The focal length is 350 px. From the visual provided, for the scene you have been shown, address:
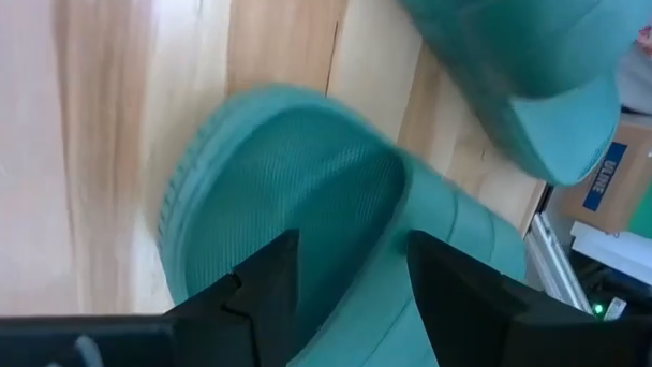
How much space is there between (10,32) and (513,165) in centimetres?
26.7

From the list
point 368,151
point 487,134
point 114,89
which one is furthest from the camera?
point 487,134

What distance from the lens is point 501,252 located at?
12.9 centimetres

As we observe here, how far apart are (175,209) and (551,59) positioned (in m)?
0.133

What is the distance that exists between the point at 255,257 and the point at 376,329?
0.164 feet

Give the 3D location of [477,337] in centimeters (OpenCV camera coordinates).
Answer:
(3.0, 3.0, 6.7)

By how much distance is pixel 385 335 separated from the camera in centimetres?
11.1

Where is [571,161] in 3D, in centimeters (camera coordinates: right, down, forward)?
(15.0, -1.4, 21.2)

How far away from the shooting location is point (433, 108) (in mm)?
173

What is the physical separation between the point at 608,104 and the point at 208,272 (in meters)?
0.239

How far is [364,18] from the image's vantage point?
13.0cm

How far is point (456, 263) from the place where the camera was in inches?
3.14

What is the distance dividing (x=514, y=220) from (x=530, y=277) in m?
0.058

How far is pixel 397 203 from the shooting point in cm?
11.2

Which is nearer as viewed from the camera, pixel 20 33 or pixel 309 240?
pixel 20 33

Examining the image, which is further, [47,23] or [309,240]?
[309,240]

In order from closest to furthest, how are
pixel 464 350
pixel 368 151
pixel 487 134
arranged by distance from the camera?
pixel 464 350, pixel 368 151, pixel 487 134

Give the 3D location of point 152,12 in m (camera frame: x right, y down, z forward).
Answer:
(-0.046, -0.046, 0.091)

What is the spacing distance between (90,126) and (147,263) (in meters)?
0.050

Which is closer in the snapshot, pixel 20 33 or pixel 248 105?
pixel 20 33

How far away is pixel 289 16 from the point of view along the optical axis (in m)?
0.113

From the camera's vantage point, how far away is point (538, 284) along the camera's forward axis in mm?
295

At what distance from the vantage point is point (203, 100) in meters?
0.108
